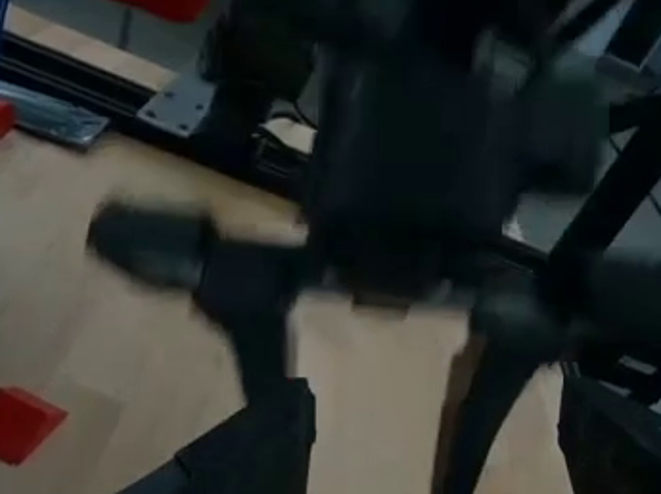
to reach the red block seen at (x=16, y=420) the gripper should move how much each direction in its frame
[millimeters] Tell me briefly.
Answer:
193 mm to the left, 105 mm down and 169 mm forward in the hand's frame.
